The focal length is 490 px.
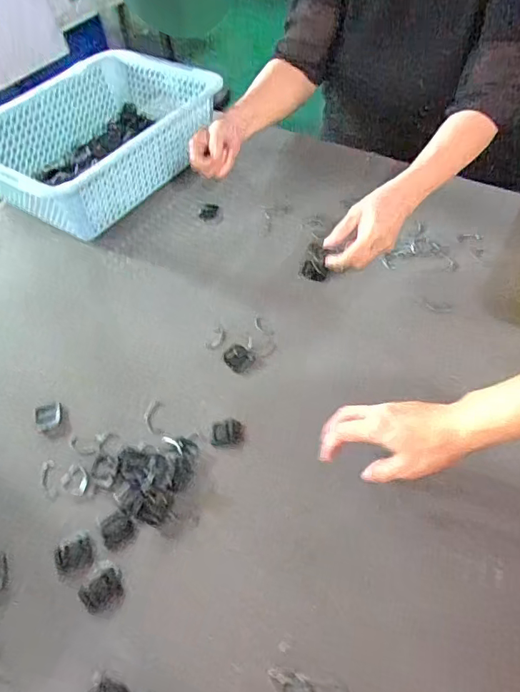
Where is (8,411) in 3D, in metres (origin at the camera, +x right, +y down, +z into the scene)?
(-0.304, 0.079, 0.593)

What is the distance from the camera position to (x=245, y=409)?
0.569 metres

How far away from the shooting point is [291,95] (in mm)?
969

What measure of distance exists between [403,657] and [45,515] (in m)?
0.368

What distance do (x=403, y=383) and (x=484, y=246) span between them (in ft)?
0.916

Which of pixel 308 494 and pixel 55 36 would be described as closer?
pixel 308 494

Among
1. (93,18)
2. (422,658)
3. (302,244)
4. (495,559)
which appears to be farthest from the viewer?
(93,18)

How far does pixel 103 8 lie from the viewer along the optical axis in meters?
2.197

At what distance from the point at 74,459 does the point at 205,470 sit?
0.150 meters

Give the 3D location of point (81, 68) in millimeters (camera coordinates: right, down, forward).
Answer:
(-344, -534, 946)

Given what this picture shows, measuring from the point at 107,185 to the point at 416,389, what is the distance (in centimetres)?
52.9

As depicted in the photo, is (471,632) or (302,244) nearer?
(471,632)

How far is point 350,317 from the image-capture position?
62.8 cm

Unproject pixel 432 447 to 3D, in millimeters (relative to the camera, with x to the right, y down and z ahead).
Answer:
(142, 84, 404)

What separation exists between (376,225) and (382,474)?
30.6 cm

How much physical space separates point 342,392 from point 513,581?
0.804 ft

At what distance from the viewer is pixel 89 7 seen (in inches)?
84.78

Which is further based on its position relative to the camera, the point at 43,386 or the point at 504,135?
the point at 504,135

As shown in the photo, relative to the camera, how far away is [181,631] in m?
0.437

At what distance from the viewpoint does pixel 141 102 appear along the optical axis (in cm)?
93.5

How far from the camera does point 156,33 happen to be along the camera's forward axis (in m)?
2.323

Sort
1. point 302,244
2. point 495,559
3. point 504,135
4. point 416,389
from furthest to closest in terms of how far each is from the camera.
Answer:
point 504,135, point 302,244, point 416,389, point 495,559

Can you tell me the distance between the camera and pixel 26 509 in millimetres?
519
